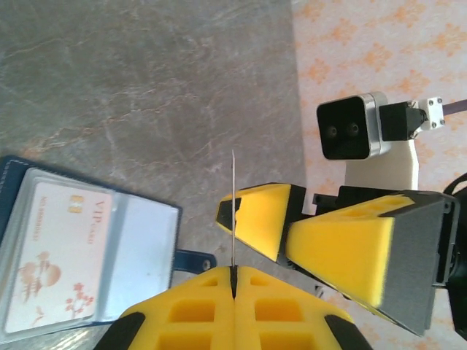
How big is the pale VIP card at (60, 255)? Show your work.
Real span ≈ 8.6 cm
Edge pixels: (48, 324), (73, 188)
Span in pixels = √((73 − 48)² + (324 − 188)²) = 138 px
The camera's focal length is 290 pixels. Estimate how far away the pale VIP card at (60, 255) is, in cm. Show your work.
Depth = focal length × real span / span in pixels = 290 × 8.6 / 138 = 18.1 cm
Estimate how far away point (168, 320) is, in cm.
6.3
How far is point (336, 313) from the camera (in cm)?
6.3
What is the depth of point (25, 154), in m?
0.180
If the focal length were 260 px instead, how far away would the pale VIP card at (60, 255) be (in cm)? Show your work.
Depth = focal length × real span / span in pixels = 260 × 8.6 / 138 = 16.2 cm
